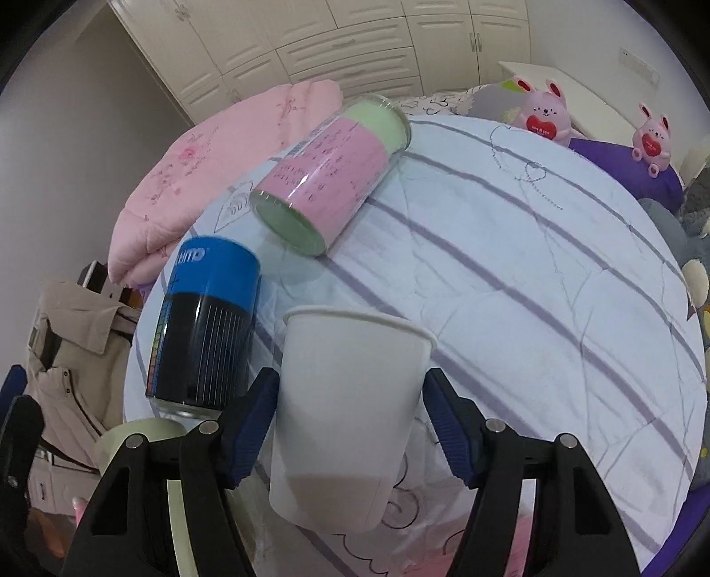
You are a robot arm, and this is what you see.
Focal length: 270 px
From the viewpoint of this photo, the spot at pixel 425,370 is 10.9 cm away.
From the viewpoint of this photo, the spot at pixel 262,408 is 9.1 cm away.
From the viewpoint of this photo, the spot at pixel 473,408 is 8.2 cm away.
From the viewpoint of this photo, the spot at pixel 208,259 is 15.2 cm away.
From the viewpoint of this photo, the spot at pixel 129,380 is 21.1 cm away.
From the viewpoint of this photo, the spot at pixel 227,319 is 15.0 cm away.
